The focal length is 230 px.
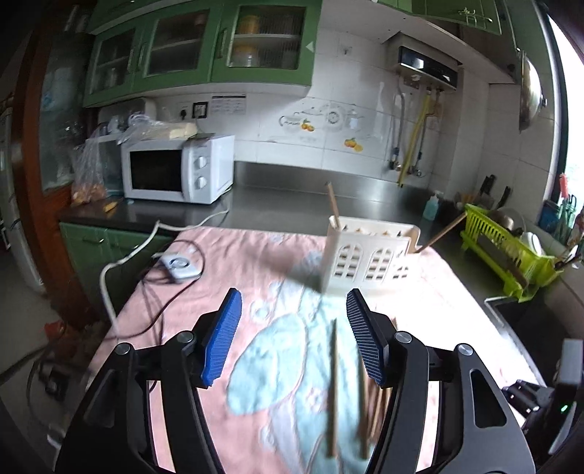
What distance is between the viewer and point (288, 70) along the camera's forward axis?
622 mm

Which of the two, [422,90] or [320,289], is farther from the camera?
[422,90]

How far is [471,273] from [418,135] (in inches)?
30.70

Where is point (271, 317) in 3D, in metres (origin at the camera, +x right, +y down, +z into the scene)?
(-0.040, 0.138, 0.364)

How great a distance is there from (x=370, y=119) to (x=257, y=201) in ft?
2.305

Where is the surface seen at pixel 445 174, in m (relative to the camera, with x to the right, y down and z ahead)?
(0.813, -0.329, 0.982)

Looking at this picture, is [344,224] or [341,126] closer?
[344,224]

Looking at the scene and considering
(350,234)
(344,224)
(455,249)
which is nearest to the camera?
(350,234)

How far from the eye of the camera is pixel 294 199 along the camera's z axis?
38.57 inches

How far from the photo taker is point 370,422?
8.00 inches

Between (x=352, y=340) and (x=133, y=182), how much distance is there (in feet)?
3.157

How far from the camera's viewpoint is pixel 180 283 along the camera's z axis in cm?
39.8

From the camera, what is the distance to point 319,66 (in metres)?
0.861

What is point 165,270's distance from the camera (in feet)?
1.379

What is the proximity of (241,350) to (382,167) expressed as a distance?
1114 mm

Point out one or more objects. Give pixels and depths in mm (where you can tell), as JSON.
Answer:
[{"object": "lime-green dish rack", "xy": [507, 255]}, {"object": "white microwave", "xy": [179, 169], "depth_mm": 727}]

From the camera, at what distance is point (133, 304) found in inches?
12.63

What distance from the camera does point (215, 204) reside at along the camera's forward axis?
32.50 inches
